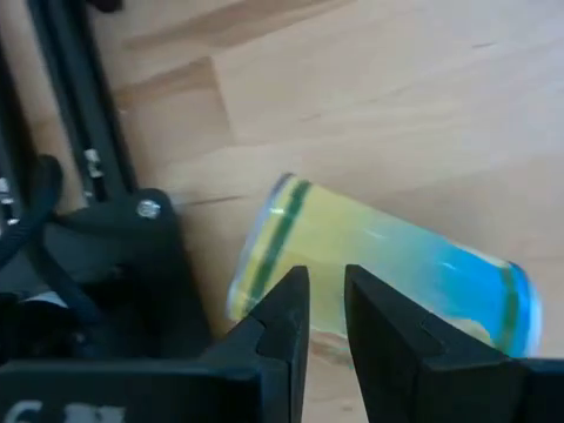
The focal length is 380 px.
Robot, how far forward along the tool axis is the toppled yellow-and-blue can at (389, 252) from your fingertips? Report lengths in mm. No need to be exact. Just the number.
27
How far sideways must you move the gripper to be aligned with the toppled yellow-and-blue can at (389, 252)? Report lengths in mm. No need to be exact. Just the number. Positive means right.
27
